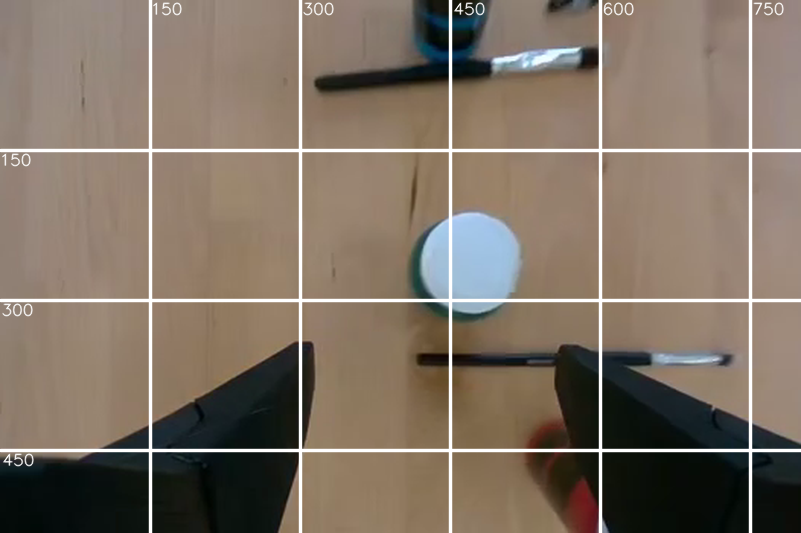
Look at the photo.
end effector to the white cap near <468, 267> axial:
1.0 in
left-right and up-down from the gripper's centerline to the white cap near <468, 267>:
0.4 in right, 0.5 in up
